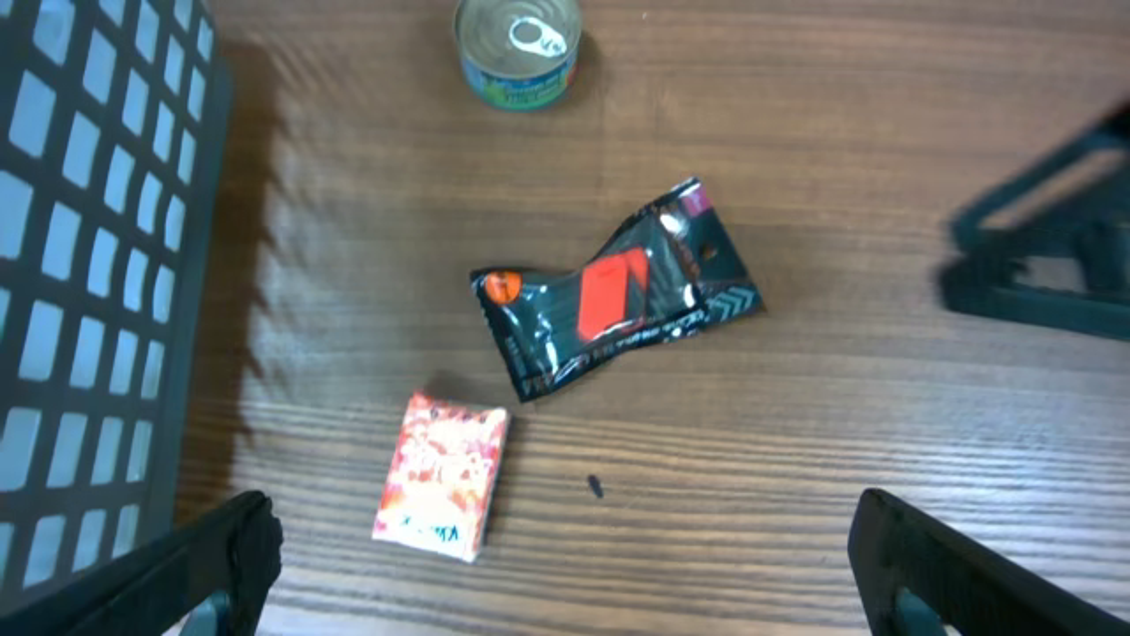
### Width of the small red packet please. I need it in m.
Roughly 0.049 m.

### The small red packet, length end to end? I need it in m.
Roughly 0.069 m.

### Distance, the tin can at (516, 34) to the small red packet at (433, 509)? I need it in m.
Roughly 0.267 m.

